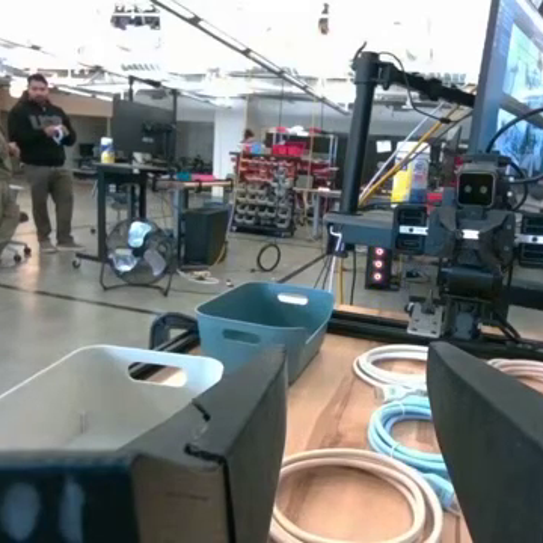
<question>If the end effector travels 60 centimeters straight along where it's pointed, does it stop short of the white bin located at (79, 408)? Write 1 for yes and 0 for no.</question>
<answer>0</answer>
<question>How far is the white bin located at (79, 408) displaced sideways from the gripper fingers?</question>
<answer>22.5 centimeters left</answer>
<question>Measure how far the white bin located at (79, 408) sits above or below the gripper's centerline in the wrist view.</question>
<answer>20.8 centimeters down</answer>
